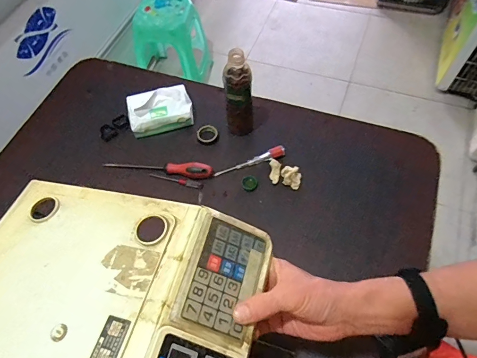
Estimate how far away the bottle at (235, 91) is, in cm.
72.8
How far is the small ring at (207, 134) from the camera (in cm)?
80.4
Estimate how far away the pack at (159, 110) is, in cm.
82.1
